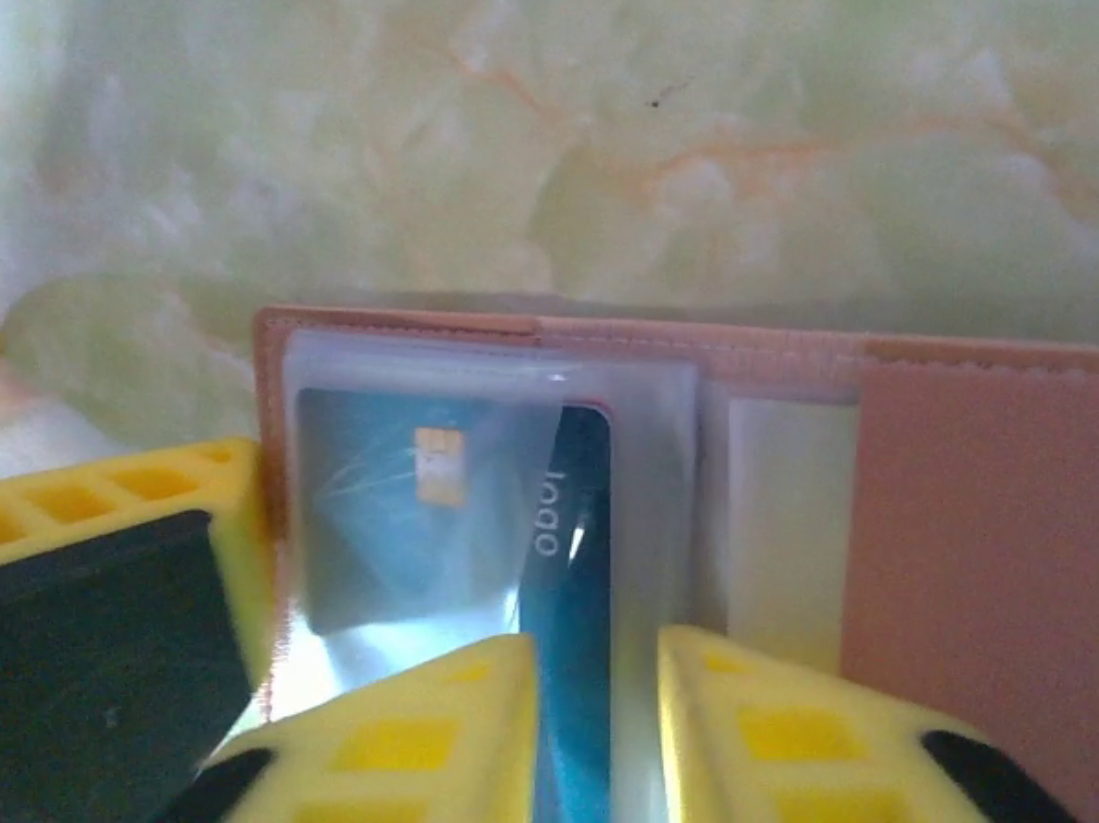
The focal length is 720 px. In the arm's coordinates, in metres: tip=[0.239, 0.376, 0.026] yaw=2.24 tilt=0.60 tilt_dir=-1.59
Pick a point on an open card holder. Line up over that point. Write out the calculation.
Open card holder: pixel (982, 550)
Going straight down, the gripper lands at: (595, 663)
Gap right in the image ~ 0.044 m
Gap up in the image ~ 0.019 m
Image right, in the arm's axes = (cos(yaw), sin(yaw)) = (cos(2.24), sin(2.24)) = (-0.620, 0.784)
Image up, in the arm's axes = (-sin(yaw), cos(yaw)) = (-0.784, -0.620)
Move = gap right * image right + gap up * image up = 0.044 * (-0.620, 0.784) + 0.019 * (-0.784, -0.620) = (-0.042, 0.023) m
Goal = tip + move = (0.239, 0.376) + (-0.042, 0.023) = (0.197, 0.399) m
Length of the move = sqrt((-0.042)**2 + 0.023**2) = 0.048 m
Lined up before the move (within 0.02 m)? 0.048 >= 0.02, so no
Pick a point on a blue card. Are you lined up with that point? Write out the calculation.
Blue card: pixel (385, 520)
Going straight down, the gripper lands at: (595, 663)
Gap right in the image ~ -0.033 m
Gap up in the image ~ 0.016 m
Image right, in the arm's axes = (cos(yaw), sin(yaw)) = (cos(2.24), sin(2.24)) = (-0.620, 0.784)
Image up, in the arm's axes = (-sin(yaw), cos(yaw)) = (-0.784, -0.620)
Move = gap right * image right + gap up * image up = -0.033 * (-0.620, 0.784) + 0.016 * (-0.784, -0.620) = (0.008, -0.036) m
Goal = tip + move = (0.239, 0.376) + (0.008, -0.036) = (0.247, 0.340) m
Length of the move = sqrt(0.008**2 + (-0.036)**2) = 0.037 m
Lined up (within 0.02 m)? 0.037 >= 0.02, so no
